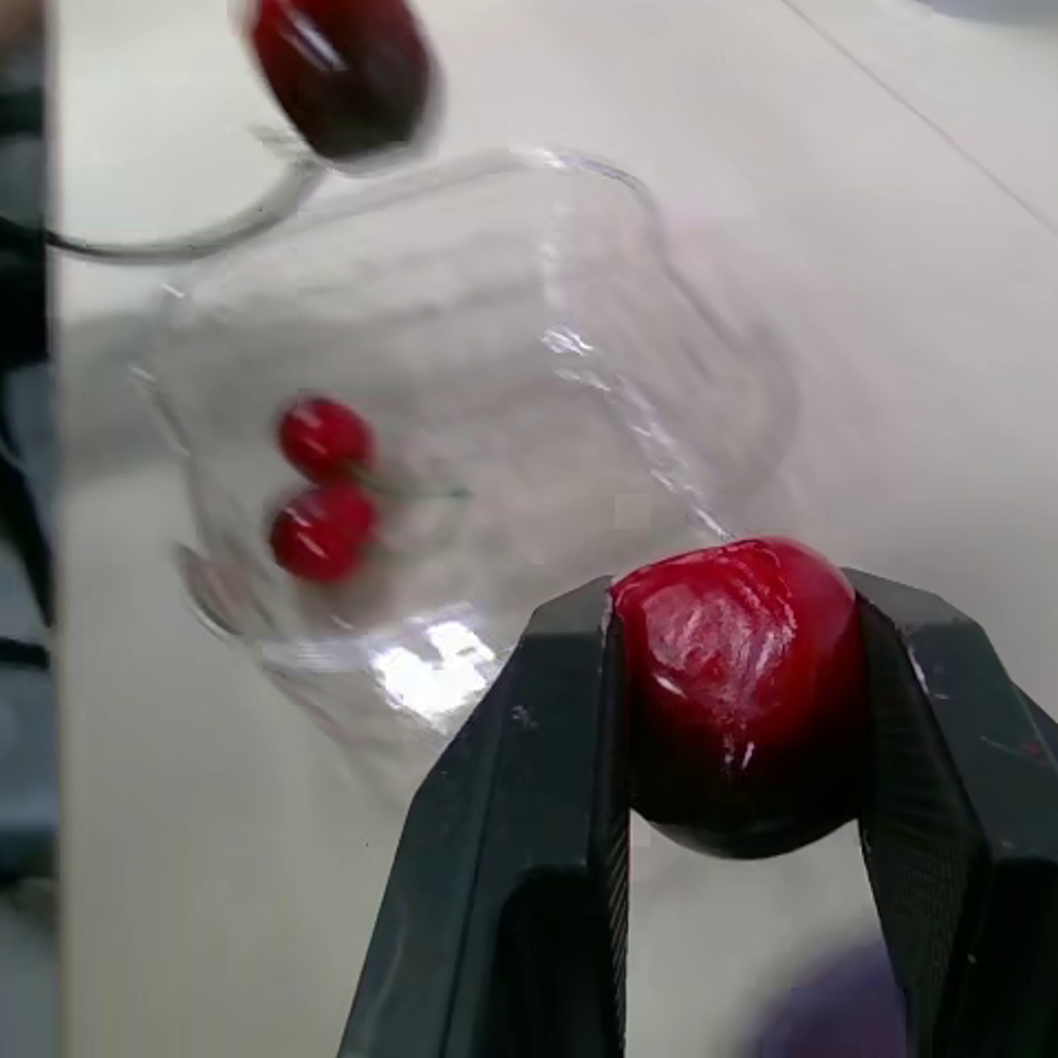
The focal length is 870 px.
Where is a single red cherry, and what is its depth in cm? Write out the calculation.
Position in the image: (739, 691)
Edges: (730, 542), (759, 856)
Span in pixels = √((759 − 730)² + (856 − 542)²) = 315 px
Actual span ≈ 3.0 cm
Distance = focal length × actual span ÷ span in pixels = 870 × 3.0 ÷ 315 = 8.3 cm
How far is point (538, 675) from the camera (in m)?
0.07
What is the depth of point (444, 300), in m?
0.34
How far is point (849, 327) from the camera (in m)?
0.31
